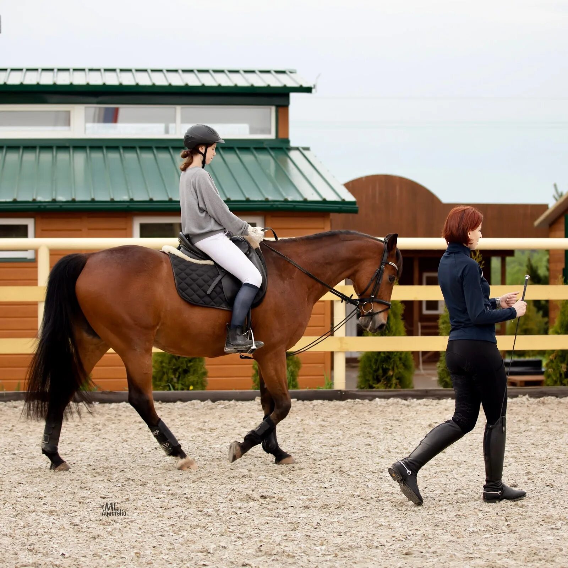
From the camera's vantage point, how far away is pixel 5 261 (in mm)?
22484

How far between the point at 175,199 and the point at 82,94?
182 inches

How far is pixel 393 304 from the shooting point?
17.5 meters

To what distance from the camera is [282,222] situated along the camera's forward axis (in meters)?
23.3

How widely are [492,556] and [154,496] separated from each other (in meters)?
2.88

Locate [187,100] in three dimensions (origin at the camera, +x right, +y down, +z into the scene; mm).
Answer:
(-1746, -3339, 26750)

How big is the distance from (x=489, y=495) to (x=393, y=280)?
2.96 meters

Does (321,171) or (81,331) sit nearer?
(81,331)

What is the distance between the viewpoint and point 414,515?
8.41 metres

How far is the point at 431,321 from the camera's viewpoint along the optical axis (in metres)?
37.3

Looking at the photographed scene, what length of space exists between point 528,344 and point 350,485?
705 centimetres

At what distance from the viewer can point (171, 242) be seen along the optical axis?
15297 mm

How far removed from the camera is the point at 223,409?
50.4ft

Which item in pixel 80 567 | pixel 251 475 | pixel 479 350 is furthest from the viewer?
pixel 251 475

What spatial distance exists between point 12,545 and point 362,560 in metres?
1.79

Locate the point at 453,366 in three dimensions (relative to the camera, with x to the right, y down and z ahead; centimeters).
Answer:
(101, 49, 875)

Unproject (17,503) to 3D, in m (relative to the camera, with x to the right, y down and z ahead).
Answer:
(-1.62, 1.34, 8.97)

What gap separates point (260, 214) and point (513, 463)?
12.9 metres

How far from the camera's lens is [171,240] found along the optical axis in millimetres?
15680

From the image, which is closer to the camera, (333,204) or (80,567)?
(80,567)

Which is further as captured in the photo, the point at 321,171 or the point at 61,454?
the point at 321,171

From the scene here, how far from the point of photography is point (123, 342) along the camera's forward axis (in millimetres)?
10461

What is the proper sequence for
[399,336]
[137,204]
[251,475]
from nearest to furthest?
[251,475] → [399,336] → [137,204]
